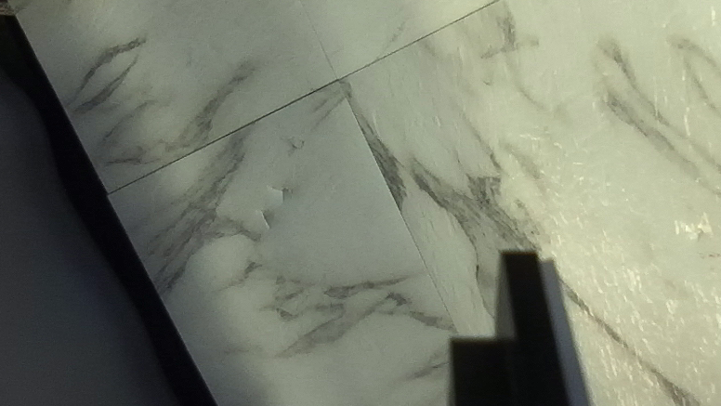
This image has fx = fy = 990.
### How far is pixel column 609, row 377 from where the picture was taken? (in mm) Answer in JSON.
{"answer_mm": 554}

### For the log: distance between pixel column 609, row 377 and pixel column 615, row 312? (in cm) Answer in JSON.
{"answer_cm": 3.8}

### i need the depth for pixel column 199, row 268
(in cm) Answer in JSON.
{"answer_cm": 60.0}

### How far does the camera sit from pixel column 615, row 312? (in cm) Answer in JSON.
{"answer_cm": 54.8}

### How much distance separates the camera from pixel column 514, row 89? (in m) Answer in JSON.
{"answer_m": 0.543}

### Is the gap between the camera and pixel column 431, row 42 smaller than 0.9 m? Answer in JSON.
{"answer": true}

